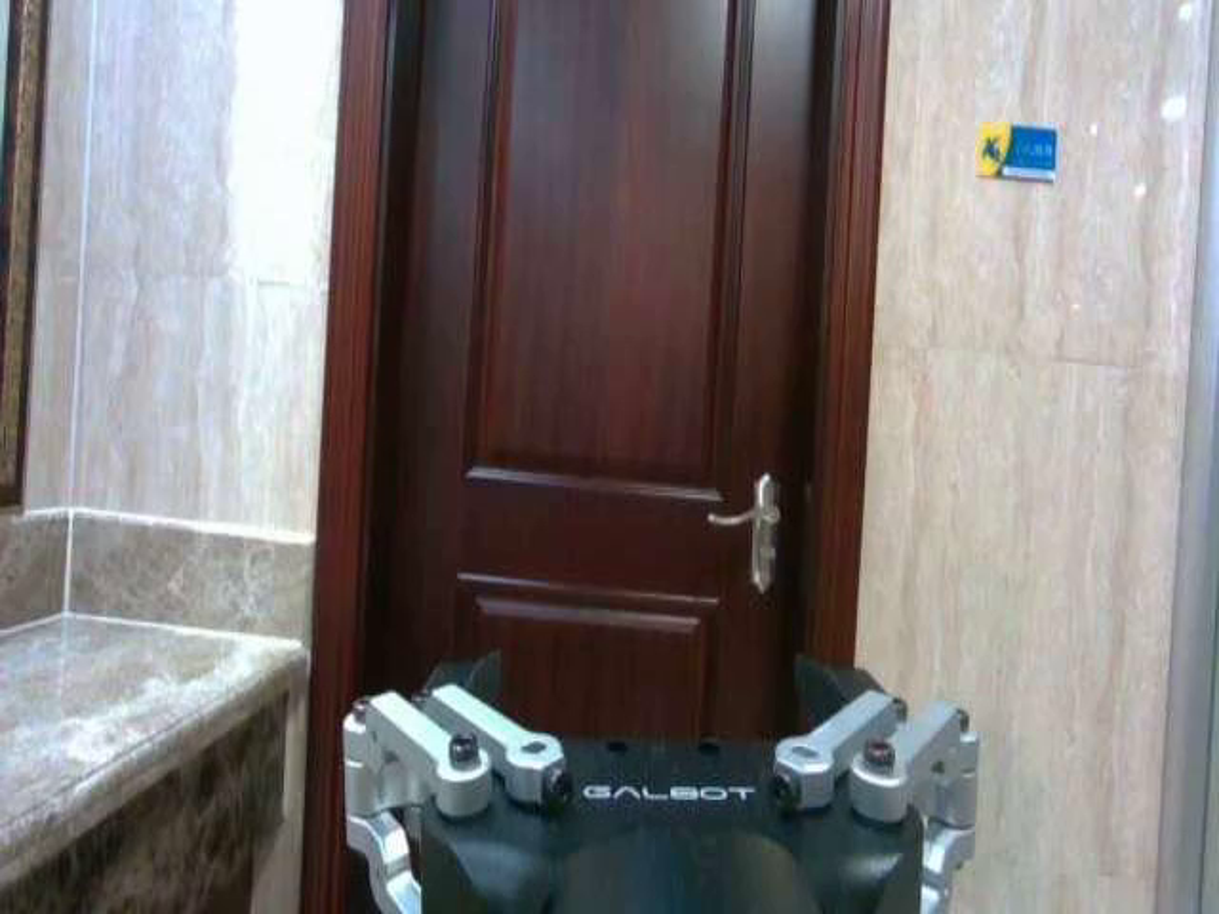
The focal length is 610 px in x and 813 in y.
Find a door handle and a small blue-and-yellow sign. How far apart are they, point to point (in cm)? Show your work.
Door handle: at (764, 515), depth ≈ 102.3 cm
Small blue-and-yellow sign: at (1014, 151), depth ≈ 95.0 cm
Offset across the image ≈ 57.0 cm
Depth offset = 102.3 - 95.0 = 7.3 cm
Total distance = sqrt(offset across the image^2 + depth offset^2) = sqrt(57.0^2 + 7.3^2) = 57.5 cm
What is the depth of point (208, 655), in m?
0.823
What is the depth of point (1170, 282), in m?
0.955
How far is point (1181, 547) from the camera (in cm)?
95.0
